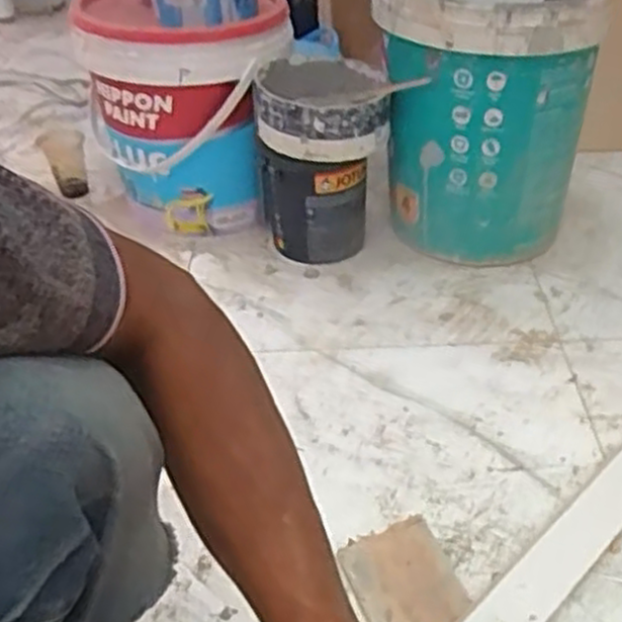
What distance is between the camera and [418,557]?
0.707m

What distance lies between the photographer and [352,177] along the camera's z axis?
105.3 centimetres

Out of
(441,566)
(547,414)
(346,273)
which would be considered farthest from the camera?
(346,273)

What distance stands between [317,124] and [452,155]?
0.186m

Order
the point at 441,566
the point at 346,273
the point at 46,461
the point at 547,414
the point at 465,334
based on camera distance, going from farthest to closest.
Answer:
the point at 346,273
the point at 465,334
the point at 547,414
the point at 441,566
the point at 46,461

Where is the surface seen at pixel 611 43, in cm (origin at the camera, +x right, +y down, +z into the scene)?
(59.6, -52.6, 147.2)

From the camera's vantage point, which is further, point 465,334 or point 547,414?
point 465,334

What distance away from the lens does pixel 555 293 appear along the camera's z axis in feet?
3.417

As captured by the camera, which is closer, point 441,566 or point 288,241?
point 441,566

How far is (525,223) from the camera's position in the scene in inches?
41.62

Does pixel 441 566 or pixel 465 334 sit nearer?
pixel 441 566

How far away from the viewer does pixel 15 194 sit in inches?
13.78

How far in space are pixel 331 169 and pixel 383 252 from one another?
17.4cm

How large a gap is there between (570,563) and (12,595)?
50.4 centimetres

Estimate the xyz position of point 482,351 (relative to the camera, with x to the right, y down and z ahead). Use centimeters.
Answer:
(22.1, 5.2, 95.0)

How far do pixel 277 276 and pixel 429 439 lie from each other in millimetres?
379

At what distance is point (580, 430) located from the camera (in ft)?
2.742

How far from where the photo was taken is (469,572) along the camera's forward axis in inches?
27.62

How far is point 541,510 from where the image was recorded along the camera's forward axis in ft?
2.446

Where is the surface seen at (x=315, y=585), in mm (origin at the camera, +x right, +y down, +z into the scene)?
(3, 142, 391)

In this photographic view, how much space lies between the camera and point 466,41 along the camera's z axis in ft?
2.965

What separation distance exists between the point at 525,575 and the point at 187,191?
2.374ft

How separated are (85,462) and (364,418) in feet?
1.824
